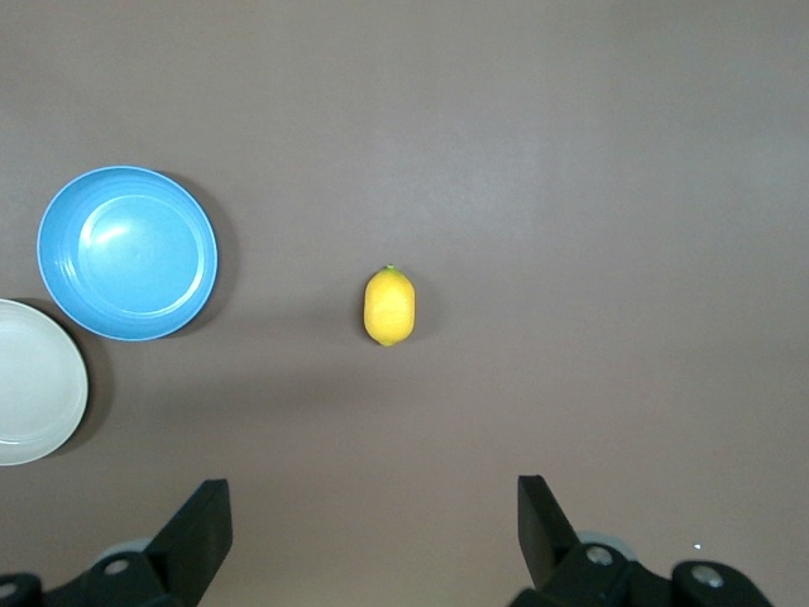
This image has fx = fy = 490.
what length is the yellow lemon
Give it in cm. -> 9.3cm
From the camera, how far is the empty beige plate at x=33, y=378 (cm)? -> 57.3cm
How far from the camera would you say the empty blue plate at x=128, y=254 is (cm)? -> 56.7cm
